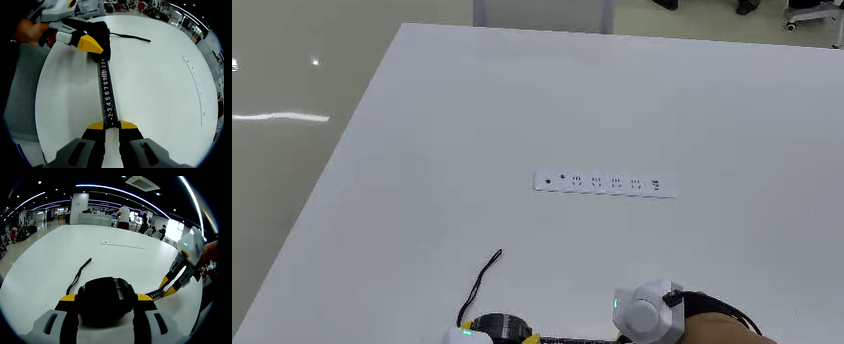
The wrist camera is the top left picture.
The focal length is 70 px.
If I drew a straight line from the spot at pixel (118, 149) to the spot at pixel (128, 98), how long would it be (inches)? Just the number. -> 4.2
How far away does the blade seen at (105, 91) sit from the point where this was shot (inches)? Just the number. -> 4.8
Give me the range from the camera to the spot at pixel (128, 98). Use inches. Just the number. -> 5.4
Need to know the nearer one: the spot at pixel (118, 135) or the spot at pixel (77, 96). -> spot at pixel (118, 135)
how far is it the blade seen at (105, 91) to the spot at pixel (163, 79)
Use inches. Just the number. -> 5.4
Need to know the nearer one: the spot at pixel (129, 120) or the spot at pixel (163, 79). -> spot at pixel (129, 120)
How far from the camera would you say the spot at pixel (87, 37) is (inches)? Just the number. -> 4.2
The spot at pixel (129, 120) from the spot at pixel (118, 135), distance (inches)? Just the number. -> 1.4
